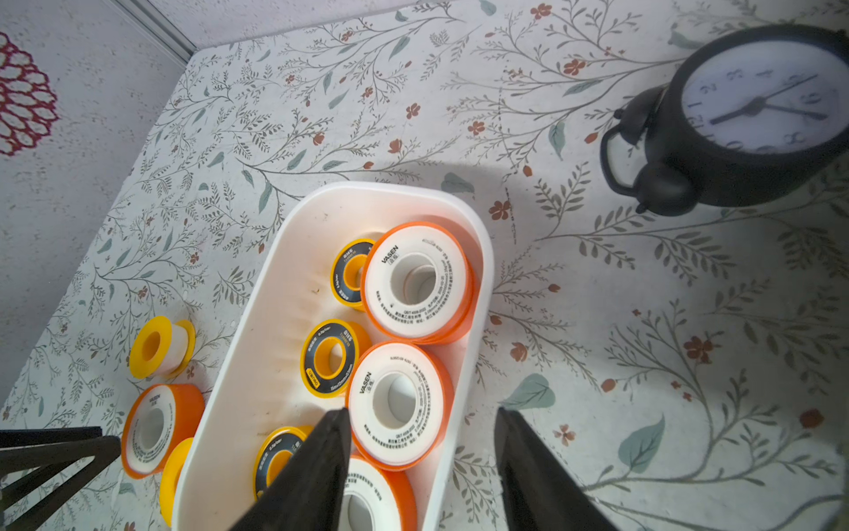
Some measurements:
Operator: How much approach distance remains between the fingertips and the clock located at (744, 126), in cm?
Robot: 12.0 cm
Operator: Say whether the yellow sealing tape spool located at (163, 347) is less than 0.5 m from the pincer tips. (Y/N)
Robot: Y
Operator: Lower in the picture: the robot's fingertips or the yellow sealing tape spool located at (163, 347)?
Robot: the robot's fingertips
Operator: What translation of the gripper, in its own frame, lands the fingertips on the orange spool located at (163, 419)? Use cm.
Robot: left: 23.9 cm, then down: 15.8 cm, then forward: 11.9 cm
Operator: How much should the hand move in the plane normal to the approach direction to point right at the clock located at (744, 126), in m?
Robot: right: 0.182 m, then up: 0.076 m
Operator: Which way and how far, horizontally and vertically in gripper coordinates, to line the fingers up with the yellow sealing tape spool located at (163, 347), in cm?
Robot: left: 25.9 cm, then down: 11.8 cm
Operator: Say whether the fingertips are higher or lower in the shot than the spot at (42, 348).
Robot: lower
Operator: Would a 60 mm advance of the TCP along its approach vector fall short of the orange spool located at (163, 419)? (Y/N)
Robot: Y
